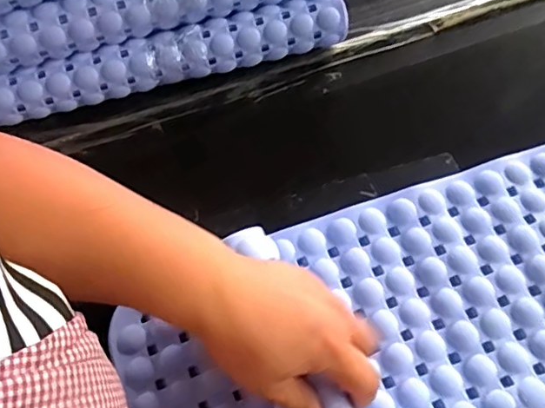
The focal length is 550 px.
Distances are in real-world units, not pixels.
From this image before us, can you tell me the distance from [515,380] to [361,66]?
331mm

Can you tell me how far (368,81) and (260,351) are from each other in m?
0.348

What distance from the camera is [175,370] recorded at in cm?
44.0

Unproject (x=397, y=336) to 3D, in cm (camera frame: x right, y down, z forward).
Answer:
(9.8, 10.5, 45.6)

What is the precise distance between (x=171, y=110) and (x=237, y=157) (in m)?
0.090

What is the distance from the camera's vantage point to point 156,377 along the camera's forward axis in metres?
0.437

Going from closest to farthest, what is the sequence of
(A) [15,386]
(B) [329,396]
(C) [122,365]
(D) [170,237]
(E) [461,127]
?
1. (A) [15,386]
2. (D) [170,237]
3. (B) [329,396]
4. (C) [122,365]
5. (E) [461,127]

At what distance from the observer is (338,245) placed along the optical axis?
1.589ft

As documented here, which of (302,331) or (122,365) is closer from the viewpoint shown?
(302,331)

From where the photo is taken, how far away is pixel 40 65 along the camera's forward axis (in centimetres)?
51.8

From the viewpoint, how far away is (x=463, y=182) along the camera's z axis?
512 millimetres

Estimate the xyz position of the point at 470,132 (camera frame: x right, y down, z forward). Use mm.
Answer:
(193, -71, 562)

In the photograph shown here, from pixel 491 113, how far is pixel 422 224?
0.530 feet

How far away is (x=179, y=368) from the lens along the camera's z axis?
1.443 feet

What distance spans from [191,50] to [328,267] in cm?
25.0

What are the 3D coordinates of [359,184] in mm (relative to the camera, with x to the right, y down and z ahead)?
(82, -19, 538)

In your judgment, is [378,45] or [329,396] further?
[378,45]

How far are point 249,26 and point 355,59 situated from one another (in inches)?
4.96

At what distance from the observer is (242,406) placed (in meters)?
0.429

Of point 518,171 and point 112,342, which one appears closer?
point 112,342

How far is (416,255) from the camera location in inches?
18.94

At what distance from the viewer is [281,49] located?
1.862 ft

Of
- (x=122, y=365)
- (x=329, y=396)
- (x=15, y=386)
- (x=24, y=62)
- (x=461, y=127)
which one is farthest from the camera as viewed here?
(x=461, y=127)
